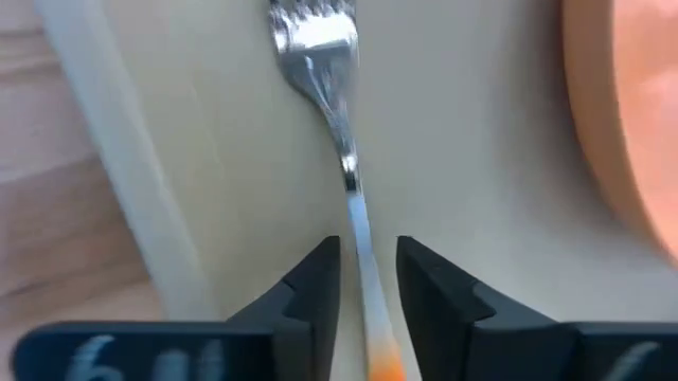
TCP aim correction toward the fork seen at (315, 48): Left by 1.7 centimetres, up by 6.1 centimetres.
